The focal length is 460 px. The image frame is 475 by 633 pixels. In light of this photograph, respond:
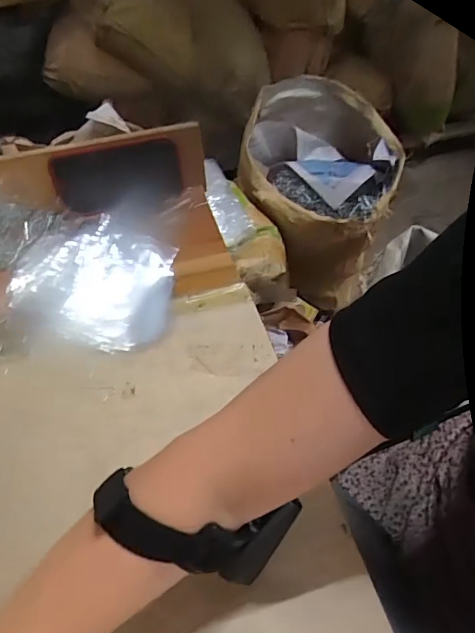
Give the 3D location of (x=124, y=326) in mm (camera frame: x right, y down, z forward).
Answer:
(-116, 10, 474)

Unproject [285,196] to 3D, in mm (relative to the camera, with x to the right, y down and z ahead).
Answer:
(91, -227, 872)

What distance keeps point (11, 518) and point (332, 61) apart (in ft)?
5.402

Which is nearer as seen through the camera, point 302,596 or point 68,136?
point 302,596

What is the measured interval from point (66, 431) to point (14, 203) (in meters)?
0.315

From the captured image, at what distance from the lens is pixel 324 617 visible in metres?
0.310

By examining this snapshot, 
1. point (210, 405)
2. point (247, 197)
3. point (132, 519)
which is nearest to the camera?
point (132, 519)

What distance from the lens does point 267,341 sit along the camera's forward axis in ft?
1.494

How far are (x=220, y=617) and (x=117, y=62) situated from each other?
1594mm

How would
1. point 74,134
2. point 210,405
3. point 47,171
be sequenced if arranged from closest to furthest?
1. point 210,405
2. point 47,171
3. point 74,134

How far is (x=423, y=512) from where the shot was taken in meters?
0.512

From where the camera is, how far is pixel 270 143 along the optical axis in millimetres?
930

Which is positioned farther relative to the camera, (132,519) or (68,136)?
(68,136)

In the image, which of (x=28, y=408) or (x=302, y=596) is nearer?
(x=302, y=596)

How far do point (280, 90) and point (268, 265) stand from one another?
0.360 metres

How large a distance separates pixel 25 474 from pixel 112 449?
7.5cm

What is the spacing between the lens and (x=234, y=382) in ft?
1.424

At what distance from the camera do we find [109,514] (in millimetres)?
251

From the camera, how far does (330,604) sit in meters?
0.313

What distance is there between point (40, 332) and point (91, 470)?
158 mm

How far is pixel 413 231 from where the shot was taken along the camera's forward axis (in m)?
0.771

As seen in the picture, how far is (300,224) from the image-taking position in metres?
0.814

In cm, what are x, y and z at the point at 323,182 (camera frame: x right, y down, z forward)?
(16.1, -25.0, 86.3)
